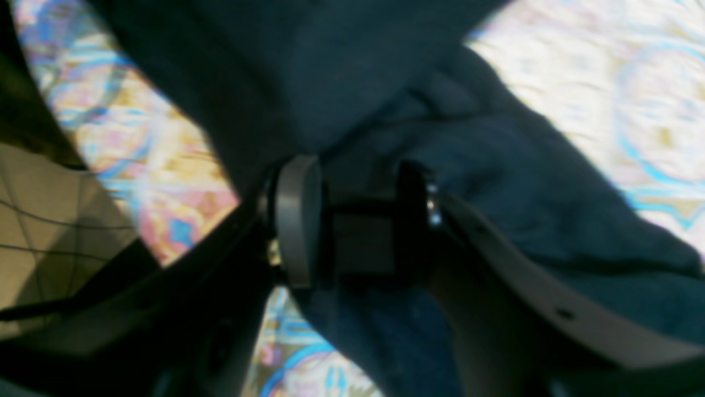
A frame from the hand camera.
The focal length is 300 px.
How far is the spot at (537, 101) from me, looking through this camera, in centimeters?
about 17.0 cm
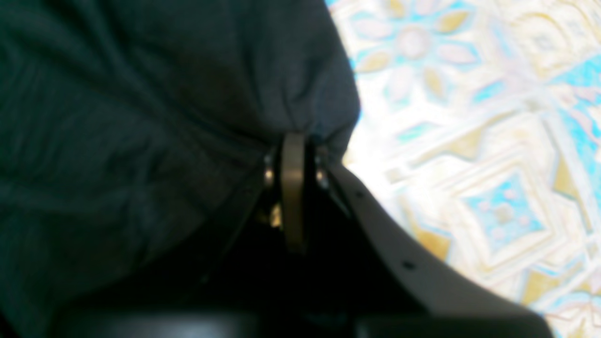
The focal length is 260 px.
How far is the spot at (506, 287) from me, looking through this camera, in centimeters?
about 11.1 cm
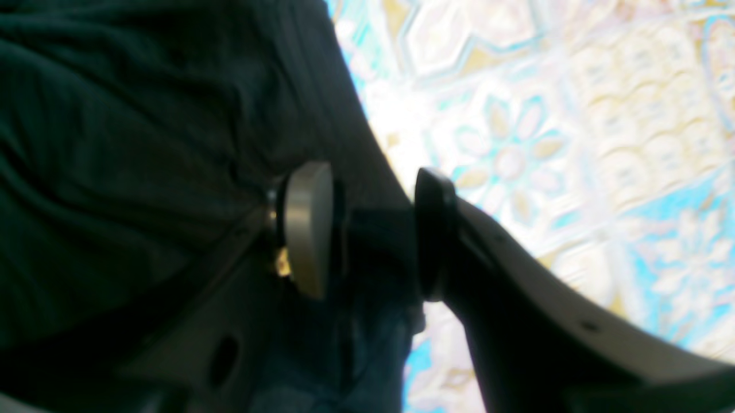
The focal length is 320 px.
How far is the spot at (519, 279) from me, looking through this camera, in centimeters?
about 6.5 cm
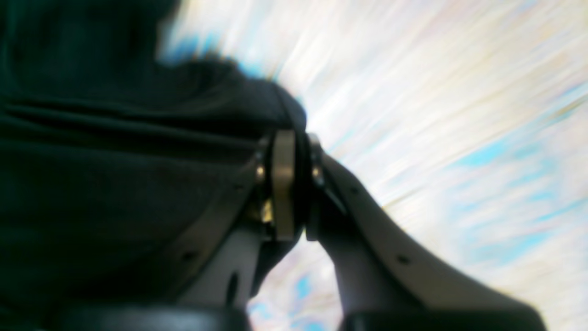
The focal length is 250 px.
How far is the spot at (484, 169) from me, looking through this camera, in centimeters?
about 19.9 cm
